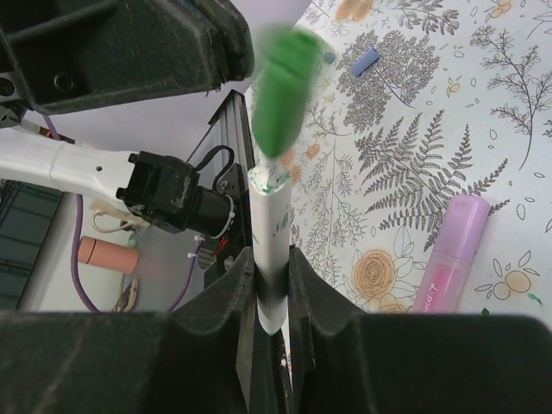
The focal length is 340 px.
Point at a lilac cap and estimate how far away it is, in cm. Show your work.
Location: (462, 226)
Opposite edges: (452, 256), (472, 196)
Size in pixels = √((472 - 452)² + (256 - 196)²) = 63 px
Actual size ≈ 3.9 cm
Depth = focal length × actual size / size in pixels = 340 × 3.9 / 63 = 21.0 cm
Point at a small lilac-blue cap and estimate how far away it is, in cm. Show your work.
Location: (371, 56)
Opposite edges: (354, 73), (376, 51)
Size in pixels = √((376 - 354)² + (73 - 51)²) = 31 px
Actual size ≈ 3.1 cm
Depth = focal length × actual size / size in pixels = 340 × 3.1 / 31 = 34.0 cm
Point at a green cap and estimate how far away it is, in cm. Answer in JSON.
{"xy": [274, 114], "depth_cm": 8.0}
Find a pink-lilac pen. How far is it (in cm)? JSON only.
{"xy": [447, 271], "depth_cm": 20.3}
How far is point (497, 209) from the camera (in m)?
0.208
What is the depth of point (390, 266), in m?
0.255
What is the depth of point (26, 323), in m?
0.034
